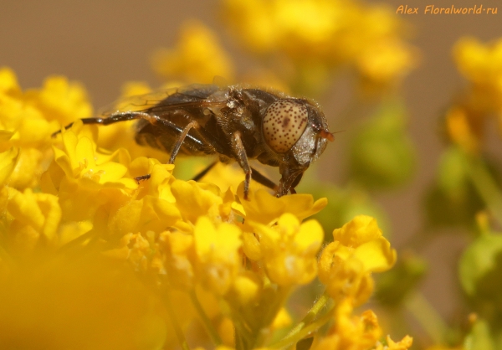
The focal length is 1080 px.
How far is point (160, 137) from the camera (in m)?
0.052
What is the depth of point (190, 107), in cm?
5.2
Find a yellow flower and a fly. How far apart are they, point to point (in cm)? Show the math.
Yellow flower: pixel (355, 259), depth ≈ 3.9 cm
Fly: pixel (228, 127), depth ≈ 5.1 cm
Offset in the image plane ≈ 0.7 cm
Depth offset = 5.1 - 3.9 = 1.2 cm
Total distance = √(offset in the image plane² + depth offset²) = √(0.7² + 1.2²) = 1.4 cm
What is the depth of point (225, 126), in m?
0.051
